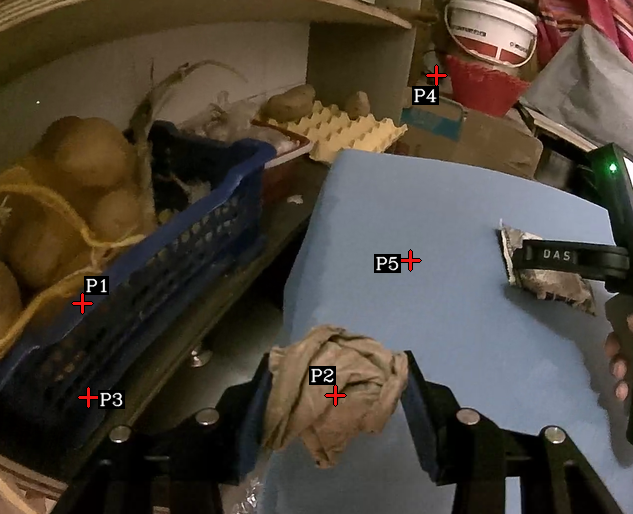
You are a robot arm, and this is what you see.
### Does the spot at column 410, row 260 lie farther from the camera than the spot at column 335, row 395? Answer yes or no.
yes

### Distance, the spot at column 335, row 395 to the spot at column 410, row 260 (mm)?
roughly 178 millimeters

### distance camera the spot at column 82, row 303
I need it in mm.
roughly 155 millimeters

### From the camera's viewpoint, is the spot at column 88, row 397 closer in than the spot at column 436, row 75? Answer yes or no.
yes

